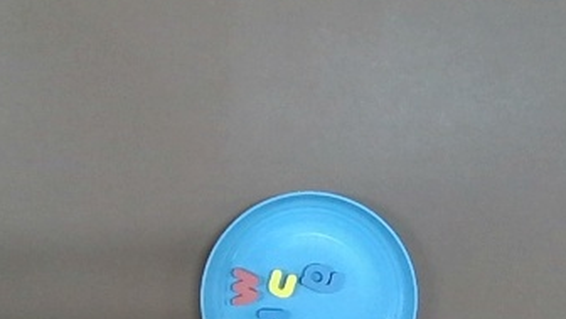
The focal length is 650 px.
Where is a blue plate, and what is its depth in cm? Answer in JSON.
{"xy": [307, 284], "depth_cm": 61.1}
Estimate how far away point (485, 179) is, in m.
0.607
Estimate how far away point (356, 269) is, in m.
0.610
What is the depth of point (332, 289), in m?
0.612
